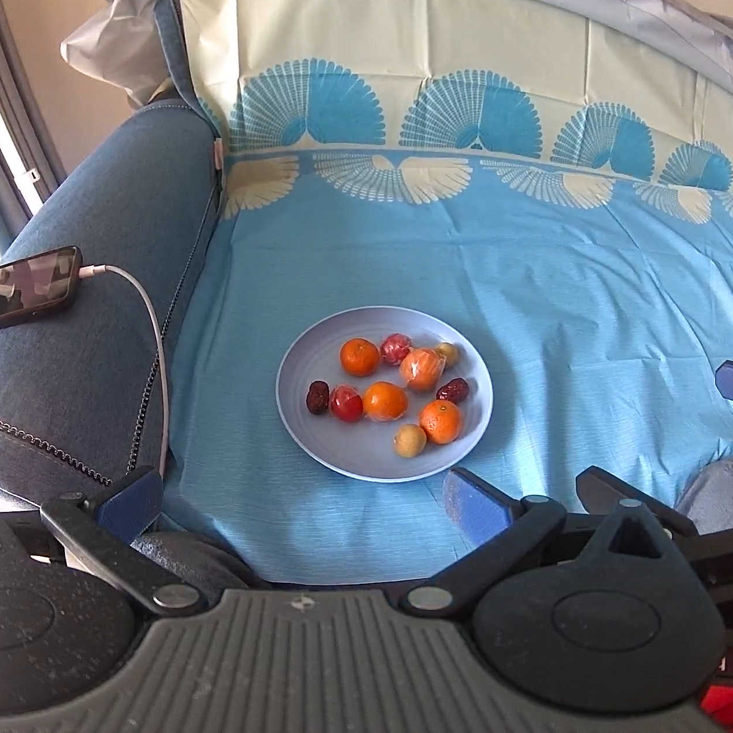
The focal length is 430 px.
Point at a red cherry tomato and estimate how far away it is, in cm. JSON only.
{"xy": [346, 404], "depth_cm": 37.4}
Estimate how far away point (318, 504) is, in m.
0.34
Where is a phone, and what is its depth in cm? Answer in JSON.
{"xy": [10, 293], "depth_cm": 29.5}
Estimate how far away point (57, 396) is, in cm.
27.2
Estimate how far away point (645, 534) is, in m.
0.07
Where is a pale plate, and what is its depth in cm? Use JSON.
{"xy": [358, 451], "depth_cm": 36.5}
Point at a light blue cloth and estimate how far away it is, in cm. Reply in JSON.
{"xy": [603, 317], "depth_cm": 43.9}
